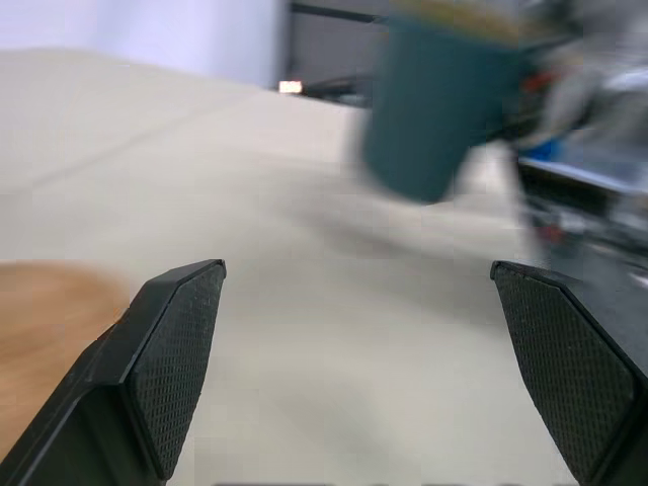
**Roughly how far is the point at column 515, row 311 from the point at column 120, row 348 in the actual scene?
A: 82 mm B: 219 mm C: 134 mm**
A

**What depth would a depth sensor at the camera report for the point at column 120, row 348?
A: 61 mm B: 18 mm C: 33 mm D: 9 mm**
A

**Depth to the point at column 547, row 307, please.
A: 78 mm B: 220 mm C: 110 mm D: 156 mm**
A

